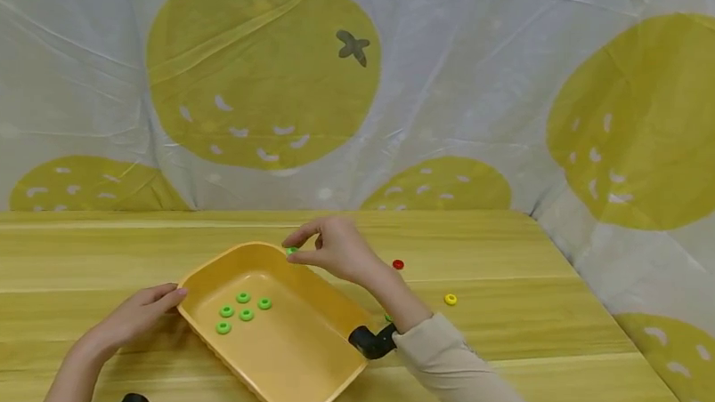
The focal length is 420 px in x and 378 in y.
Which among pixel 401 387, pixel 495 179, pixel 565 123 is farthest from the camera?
pixel 495 179

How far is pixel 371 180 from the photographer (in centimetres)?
74.2

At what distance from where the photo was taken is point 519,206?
844mm

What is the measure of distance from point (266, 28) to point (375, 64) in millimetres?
162

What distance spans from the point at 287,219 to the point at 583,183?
0.497 m

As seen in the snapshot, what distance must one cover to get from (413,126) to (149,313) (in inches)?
18.84

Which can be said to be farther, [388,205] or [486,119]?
[388,205]

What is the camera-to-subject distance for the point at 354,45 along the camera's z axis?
0.561 metres

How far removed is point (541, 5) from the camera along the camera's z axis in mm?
585

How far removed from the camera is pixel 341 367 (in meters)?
0.528

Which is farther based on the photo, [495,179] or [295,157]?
[495,179]

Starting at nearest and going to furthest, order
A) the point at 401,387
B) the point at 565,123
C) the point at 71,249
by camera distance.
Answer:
the point at 401,387 → the point at 71,249 → the point at 565,123

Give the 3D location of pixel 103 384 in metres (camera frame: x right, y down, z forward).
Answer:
(-0.289, 0.232, 0.463)

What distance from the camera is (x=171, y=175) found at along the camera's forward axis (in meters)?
0.652

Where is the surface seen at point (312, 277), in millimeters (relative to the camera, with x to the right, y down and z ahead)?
(-62, 115, 575)

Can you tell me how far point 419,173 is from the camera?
755mm

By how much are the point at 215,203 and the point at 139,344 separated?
28.1 cm

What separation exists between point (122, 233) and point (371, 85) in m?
0.473

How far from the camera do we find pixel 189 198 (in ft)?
2.271

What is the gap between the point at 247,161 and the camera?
65.6cm

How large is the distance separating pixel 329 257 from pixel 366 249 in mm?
43

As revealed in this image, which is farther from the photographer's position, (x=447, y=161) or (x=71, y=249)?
(x=447, y=161)

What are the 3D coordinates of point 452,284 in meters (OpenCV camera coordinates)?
(0.145, 0.143, 0.682)
